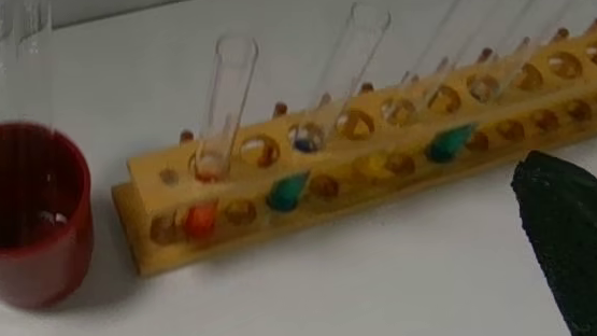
Operator: Does the spot at pixel (516, 12) lie farther from the camera than the spot at pixel (56, 278)? True or false?
Robot: True.
Operator: What's the camera depth reading for the spot at pixel (217, 324)?
Robot: Depth: 0.420 meters.
Operator: between the spot at pixel (118, 135) and the spot at pixel (307, 26) which is further from camera
Robot: The spot at pixel (307, 26) is the more distant one.
Operator: How far away from the viewer does the spot at pixel (297, 88) sit?
Robot: It's about 0.529 meters away.
Operator: In this picture, how far from the camera is the spot at pixel (267, 67)?
Robot: Somewhere near 0.534 meters.
